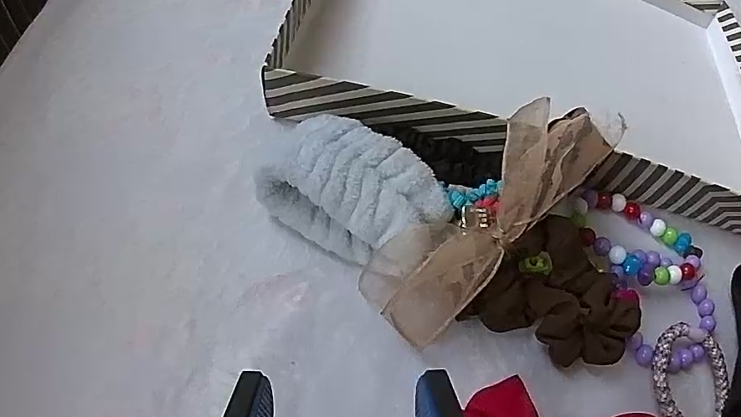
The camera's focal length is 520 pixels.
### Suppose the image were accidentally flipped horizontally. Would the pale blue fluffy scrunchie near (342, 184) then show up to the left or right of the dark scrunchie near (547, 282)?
Right

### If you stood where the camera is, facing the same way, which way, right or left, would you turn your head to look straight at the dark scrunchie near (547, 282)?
Right

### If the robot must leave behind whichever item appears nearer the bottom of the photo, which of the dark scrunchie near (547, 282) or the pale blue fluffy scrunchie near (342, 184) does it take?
The pale blue fluffy scrunchie

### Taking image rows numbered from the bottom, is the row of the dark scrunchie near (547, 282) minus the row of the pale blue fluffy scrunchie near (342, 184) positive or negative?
Negative

